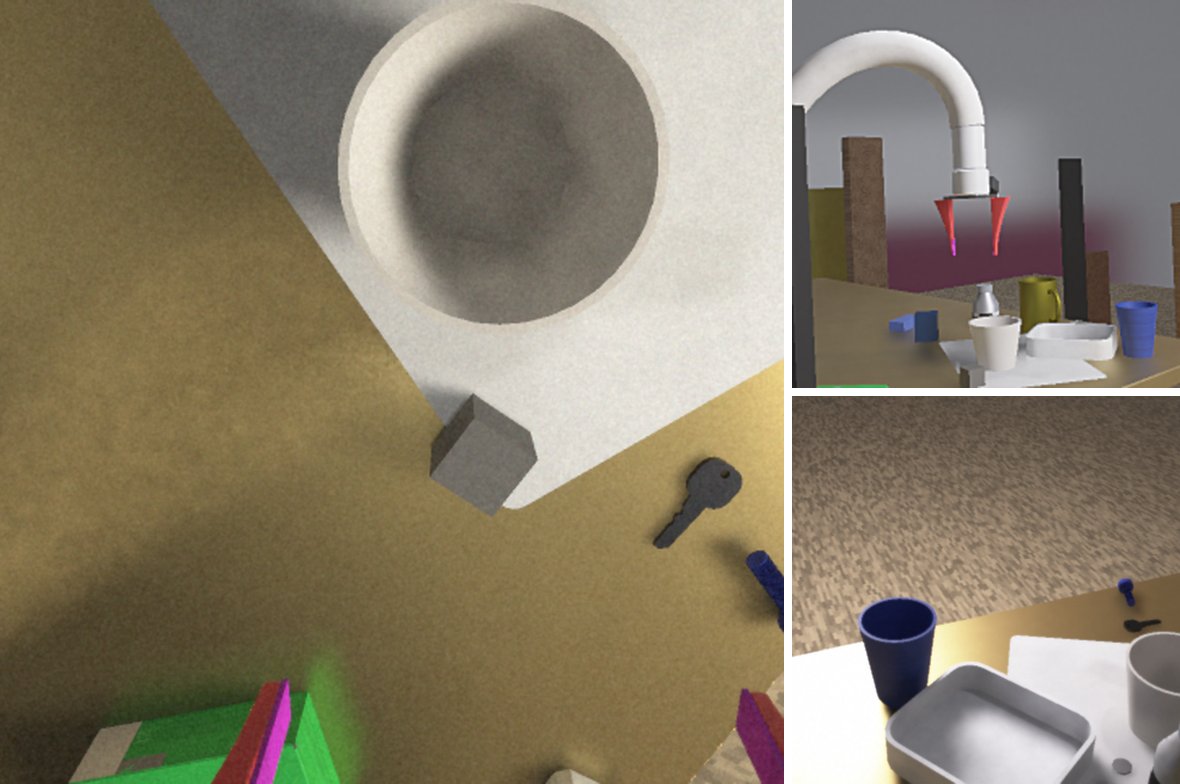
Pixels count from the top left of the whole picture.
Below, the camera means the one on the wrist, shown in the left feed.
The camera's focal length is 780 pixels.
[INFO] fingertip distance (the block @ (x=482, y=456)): 17.6cm
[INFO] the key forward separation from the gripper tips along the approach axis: 19.9cm
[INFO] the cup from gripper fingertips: 21.2cm
